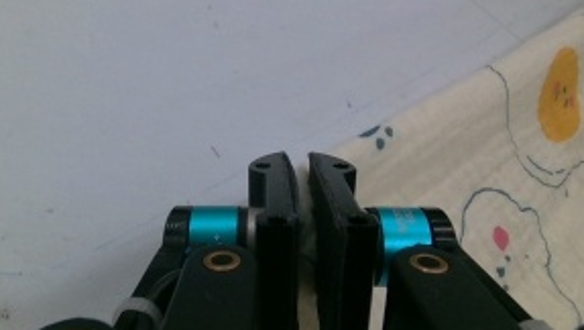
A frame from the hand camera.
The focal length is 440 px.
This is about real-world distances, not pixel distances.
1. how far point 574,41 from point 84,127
roughly 23.4 centimeters
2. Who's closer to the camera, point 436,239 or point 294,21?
Point 436,239.
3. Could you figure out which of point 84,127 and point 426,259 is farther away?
Point 84,127, I'd say.
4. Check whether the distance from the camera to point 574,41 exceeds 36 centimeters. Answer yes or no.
No.
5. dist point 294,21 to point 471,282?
They're about 17.7 centimeters apart.
